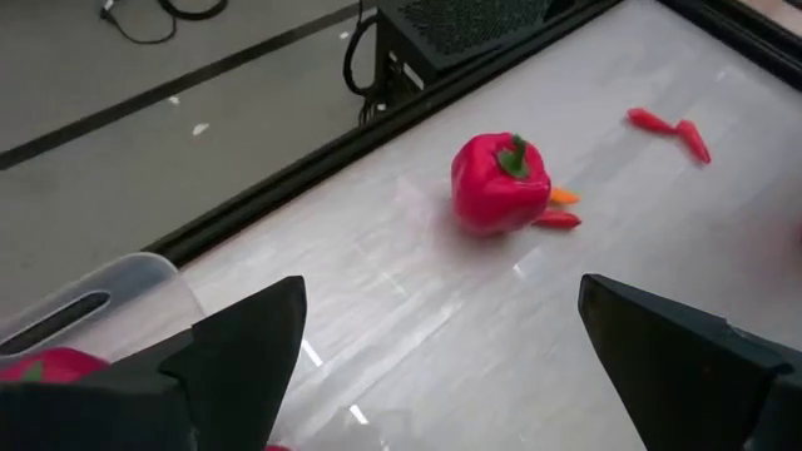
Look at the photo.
the red pepper at [499, 177] width estimate = 7.2 centimetres
viewer distance to the red chili at [686, 127] = 43.3 centimetres
